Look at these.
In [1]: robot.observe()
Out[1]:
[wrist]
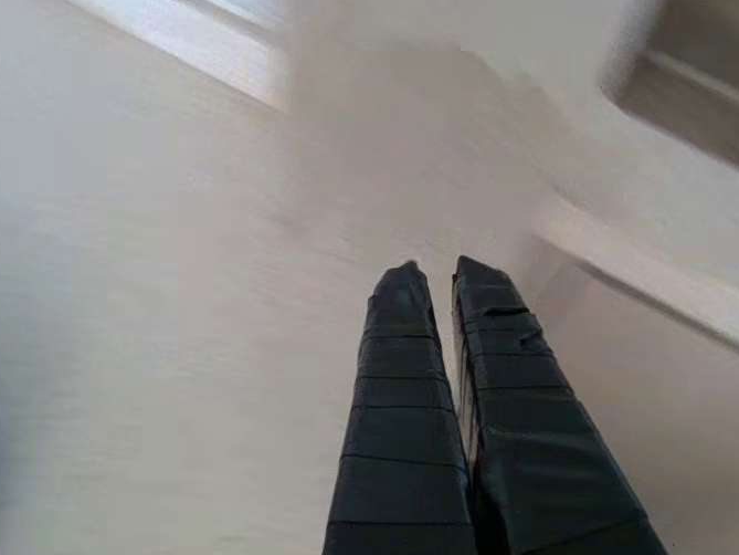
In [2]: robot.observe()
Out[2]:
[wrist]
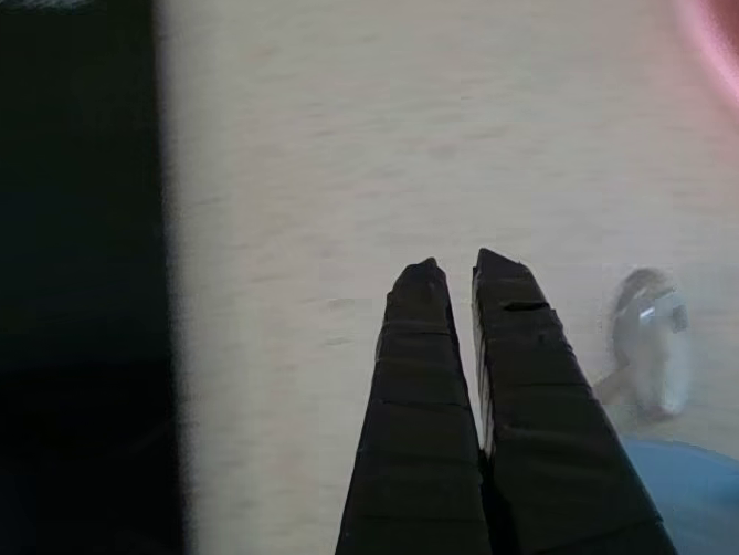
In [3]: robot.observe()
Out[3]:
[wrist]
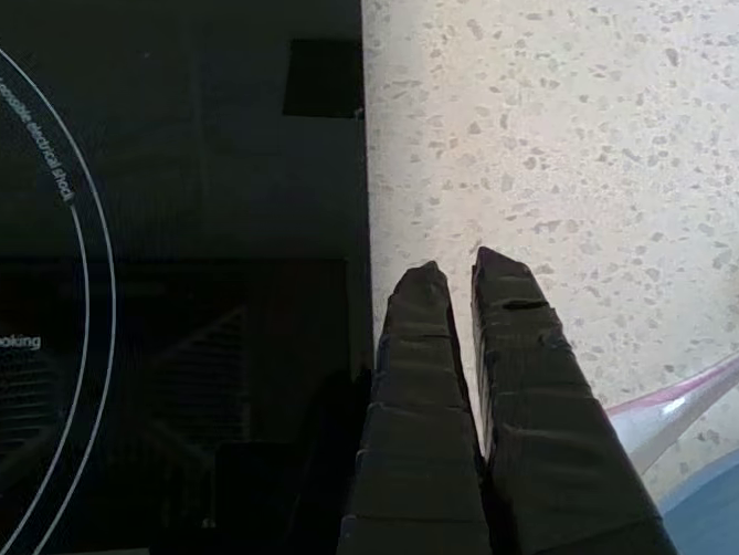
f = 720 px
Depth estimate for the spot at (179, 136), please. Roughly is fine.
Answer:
19 cm, roughly.
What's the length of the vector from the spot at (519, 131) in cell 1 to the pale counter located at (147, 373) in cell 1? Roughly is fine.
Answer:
I get 27 cm.
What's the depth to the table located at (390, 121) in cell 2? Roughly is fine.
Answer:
It's about 28 cm away.
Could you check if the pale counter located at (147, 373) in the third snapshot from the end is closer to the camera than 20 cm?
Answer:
No
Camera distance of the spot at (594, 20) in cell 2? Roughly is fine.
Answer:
Estimated at 31 cm.
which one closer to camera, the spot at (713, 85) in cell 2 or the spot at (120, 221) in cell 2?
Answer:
The spot at (120, 221) in cell 2 sits closer.
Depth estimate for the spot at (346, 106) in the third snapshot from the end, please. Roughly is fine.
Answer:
Roughly 44 cm.
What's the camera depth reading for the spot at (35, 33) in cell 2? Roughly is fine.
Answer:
27 cm, roughly.
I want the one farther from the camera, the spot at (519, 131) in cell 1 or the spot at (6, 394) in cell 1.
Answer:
Probably the spot at (519, 131) in cell 1.
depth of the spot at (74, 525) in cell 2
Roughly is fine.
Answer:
I'd say 20 cm.
